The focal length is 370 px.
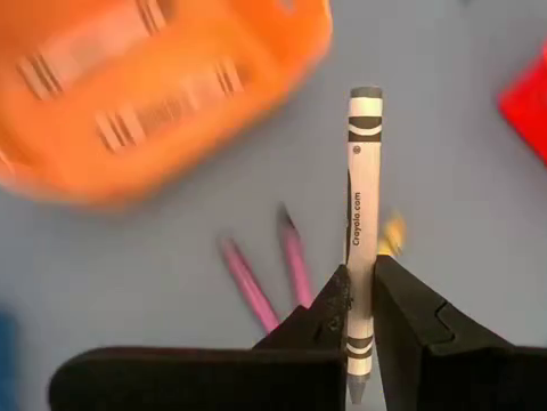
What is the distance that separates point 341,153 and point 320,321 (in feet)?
0.55

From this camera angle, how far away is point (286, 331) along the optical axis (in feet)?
0.20

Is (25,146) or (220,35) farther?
(220,35)

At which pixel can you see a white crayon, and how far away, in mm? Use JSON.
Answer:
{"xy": [361, 217], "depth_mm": 91}

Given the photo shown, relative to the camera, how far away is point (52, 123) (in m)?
0.19

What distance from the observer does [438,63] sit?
10.12 inches

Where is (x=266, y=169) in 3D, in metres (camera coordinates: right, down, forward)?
(-0.004, -0.020, 0.208)

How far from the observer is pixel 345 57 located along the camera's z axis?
241 mm

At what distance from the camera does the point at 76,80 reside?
19.7cm

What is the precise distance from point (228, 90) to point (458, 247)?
16.7 centimetres

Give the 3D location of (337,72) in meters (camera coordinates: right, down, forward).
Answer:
(0.042, -0.086, 0.236)

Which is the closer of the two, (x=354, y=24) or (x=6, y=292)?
(x=6, y=292)

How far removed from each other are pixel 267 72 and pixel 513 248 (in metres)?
0.19

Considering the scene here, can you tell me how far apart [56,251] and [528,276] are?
270 mm

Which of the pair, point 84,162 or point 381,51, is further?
point 381,51

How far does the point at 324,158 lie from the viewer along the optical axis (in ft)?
0.71

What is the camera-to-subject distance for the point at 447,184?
0.23 metres

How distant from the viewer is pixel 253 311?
0.609ft
